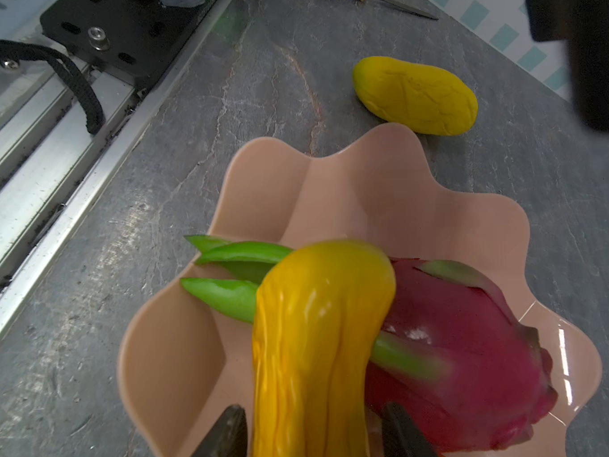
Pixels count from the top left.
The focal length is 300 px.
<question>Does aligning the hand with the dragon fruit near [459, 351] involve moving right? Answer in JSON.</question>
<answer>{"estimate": true}</answer>
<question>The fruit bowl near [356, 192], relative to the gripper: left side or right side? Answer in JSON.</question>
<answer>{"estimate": "right"}</answer>
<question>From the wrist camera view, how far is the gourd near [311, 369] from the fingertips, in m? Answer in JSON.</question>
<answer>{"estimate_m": 0.024}</answer>
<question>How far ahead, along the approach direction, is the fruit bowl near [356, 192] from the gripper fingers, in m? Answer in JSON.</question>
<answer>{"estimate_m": 0.130}</answer>
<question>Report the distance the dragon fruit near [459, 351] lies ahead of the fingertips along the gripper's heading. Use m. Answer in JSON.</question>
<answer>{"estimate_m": 0.031}</answer>
